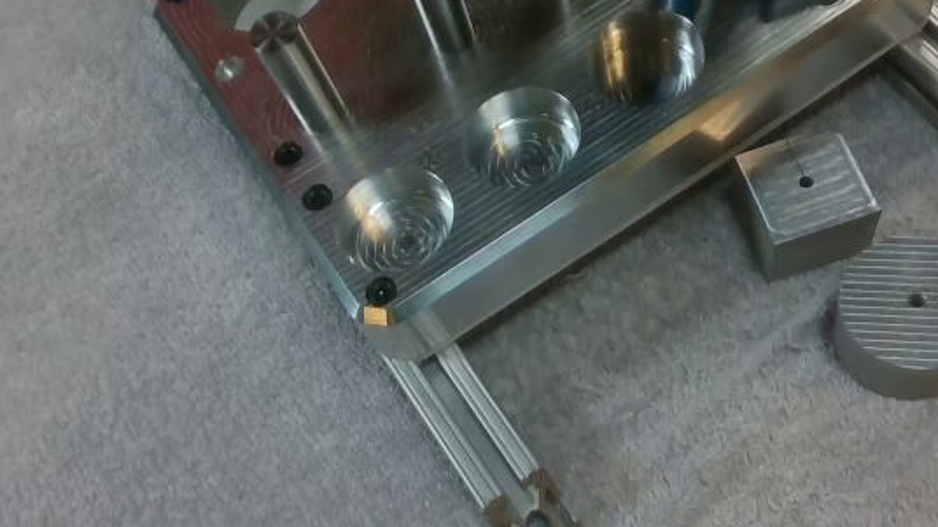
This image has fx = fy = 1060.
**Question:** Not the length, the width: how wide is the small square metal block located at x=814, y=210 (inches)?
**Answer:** about 1.6in

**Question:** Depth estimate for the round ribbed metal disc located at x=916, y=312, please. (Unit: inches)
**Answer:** about 13.8in

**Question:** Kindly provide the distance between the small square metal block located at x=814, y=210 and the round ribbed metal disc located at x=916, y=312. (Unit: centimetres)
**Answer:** about 5.0cm

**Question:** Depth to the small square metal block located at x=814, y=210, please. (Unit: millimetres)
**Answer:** about 371mm

